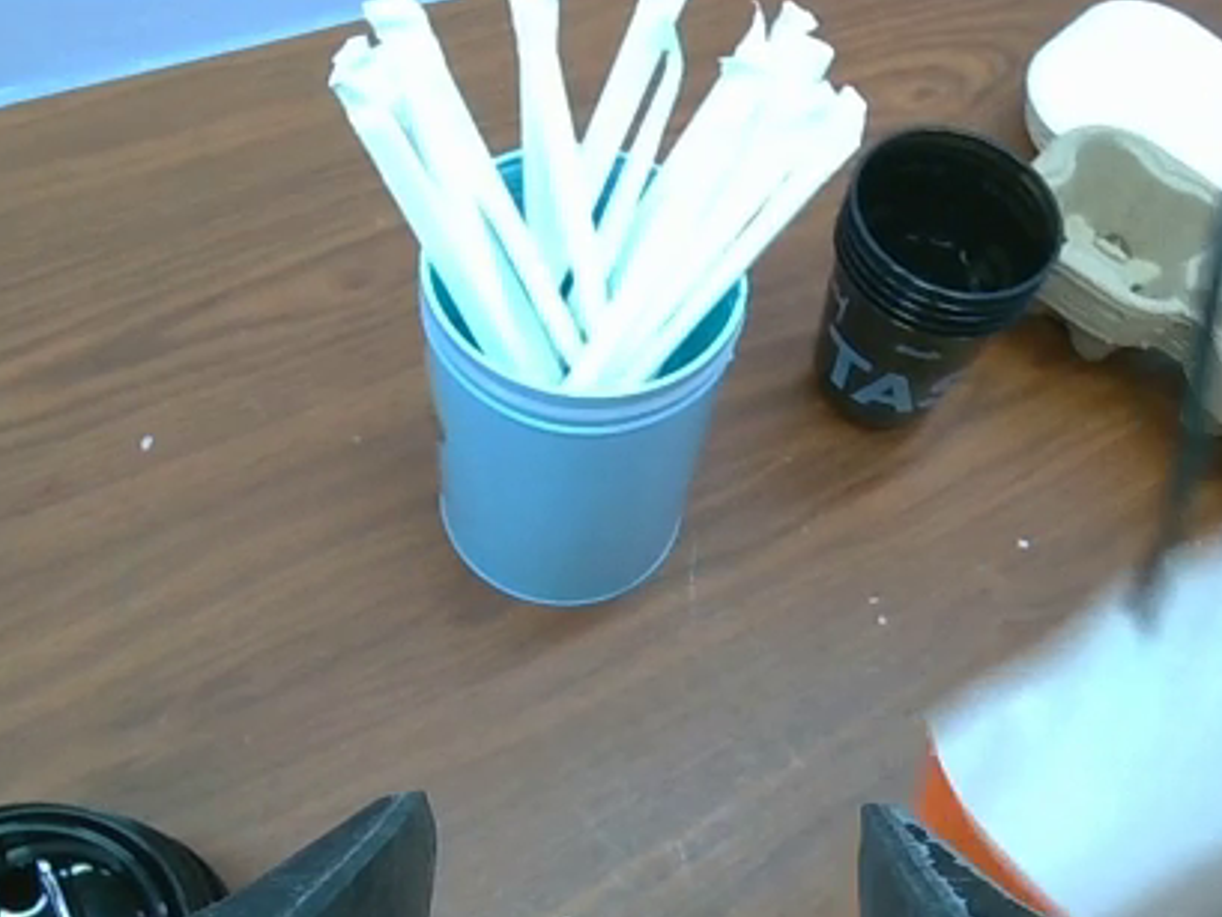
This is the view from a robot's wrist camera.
Q: Give the true size of the all-black cup along its longest axis.
[a] 13.0cm
[b] 9.2cm
[c] 18.3cm
A: a
Q: How wide should I open the fingers to get around the all-black cup?
[a] 15.0cm
[b] 7.8cm
A: b
Q: Guess how far the all-black cup is from the lens.
[a] 15.8cm
[b] 93.2cm
[c] 28.6cm
[d] 51.6cm
A: d
